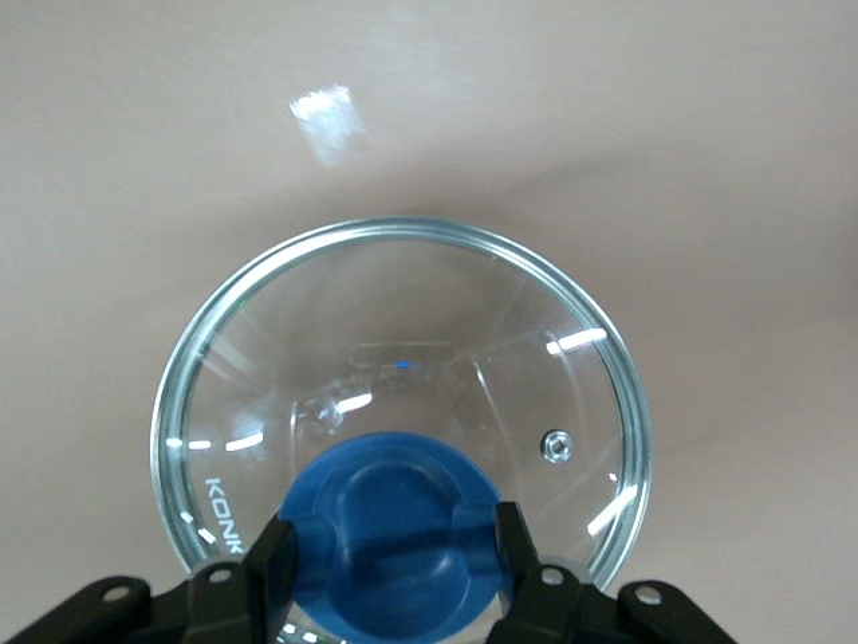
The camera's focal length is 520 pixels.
the depth at the brown table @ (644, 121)? Report lengths in meters. No need to be exact. Just the number.
0.24

The small steam vent less wide than 0.04m?
yes

Estimate, in the real 3D scene, the distance from the small steam vent @ (555, 446) to the brown table. Report lengths in meters. No need to be exact. Just the number.
0.16

